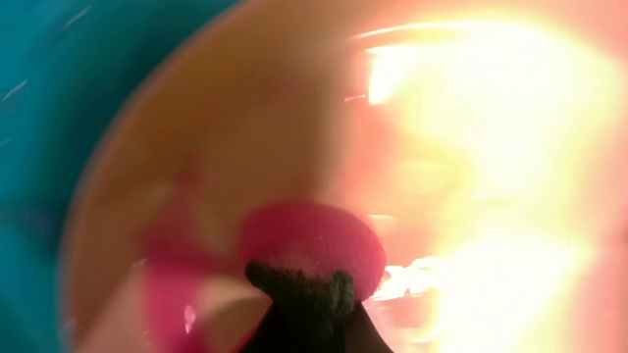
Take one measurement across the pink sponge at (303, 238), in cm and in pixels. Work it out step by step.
Real size ≈ 4.2 cm
Edges: (245, 218), (384, 267)
Apparent size = √((384 - 245)² + (267 - 218)²) = 147 px
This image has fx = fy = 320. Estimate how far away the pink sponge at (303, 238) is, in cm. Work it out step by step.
Distance from the camera = focal length · real size / apparent size = 320 · 4.2 / 147 = 9.1 cm
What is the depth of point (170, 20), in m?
0.076
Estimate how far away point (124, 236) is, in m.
0.090
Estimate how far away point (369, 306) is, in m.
0.097
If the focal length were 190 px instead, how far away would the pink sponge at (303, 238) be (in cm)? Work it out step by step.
Distance from the camera = focal length · real size / apparent size = 190 · 4.2 / 147 = 5.4 cm
